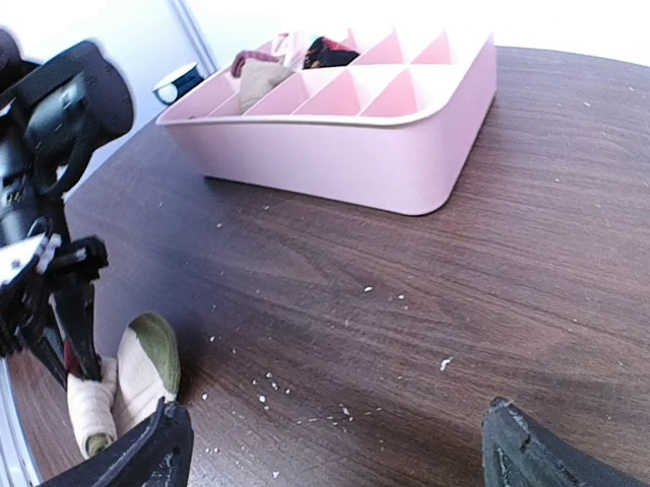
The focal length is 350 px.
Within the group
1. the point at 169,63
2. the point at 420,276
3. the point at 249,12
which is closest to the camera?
the point at 420,276

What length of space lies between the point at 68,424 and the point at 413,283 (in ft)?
0.958

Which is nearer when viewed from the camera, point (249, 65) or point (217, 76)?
point (249, 65)

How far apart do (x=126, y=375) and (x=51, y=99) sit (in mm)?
189

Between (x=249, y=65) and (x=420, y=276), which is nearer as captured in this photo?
(x=420, y=276)

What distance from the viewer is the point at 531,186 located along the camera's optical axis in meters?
0.219

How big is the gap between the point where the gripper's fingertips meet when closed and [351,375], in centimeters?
8.3

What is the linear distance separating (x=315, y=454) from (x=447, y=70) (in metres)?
0.273

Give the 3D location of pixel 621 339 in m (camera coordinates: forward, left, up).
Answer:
(0.131, -0.153, -0.052)

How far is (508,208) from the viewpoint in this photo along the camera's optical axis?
21.3 centimetres

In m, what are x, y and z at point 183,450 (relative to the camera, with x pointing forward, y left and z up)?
(0.088, 0.046, -0.066)

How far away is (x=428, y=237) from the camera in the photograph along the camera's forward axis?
8.60 inches

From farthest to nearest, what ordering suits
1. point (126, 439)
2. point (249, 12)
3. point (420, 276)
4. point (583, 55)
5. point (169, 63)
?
point (169, 63), point (249, 12), point (583, 55), point (420, 276), point (126, 439)

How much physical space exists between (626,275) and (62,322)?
1.166 ft

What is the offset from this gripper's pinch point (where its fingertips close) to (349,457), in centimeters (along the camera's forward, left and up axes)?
(5.1, -0.8, -4.9)

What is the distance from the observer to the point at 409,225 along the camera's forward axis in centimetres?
23.0

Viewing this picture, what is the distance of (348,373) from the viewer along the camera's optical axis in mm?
174

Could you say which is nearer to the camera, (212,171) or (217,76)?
(212,171)

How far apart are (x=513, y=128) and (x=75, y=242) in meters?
0.355

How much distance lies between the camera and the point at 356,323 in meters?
0.194

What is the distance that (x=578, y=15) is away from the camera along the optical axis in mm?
316

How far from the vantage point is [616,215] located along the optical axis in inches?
6.98

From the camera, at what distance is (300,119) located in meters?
0.198

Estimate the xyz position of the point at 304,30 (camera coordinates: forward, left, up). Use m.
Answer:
(0.337, 0.029, 0.236)

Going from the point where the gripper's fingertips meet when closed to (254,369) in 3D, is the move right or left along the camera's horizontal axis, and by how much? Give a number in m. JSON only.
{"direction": "left", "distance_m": 0.047}

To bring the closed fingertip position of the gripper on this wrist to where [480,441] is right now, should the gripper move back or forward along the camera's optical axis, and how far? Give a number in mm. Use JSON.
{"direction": "forward", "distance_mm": 37}

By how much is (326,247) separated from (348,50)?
0.206 meters
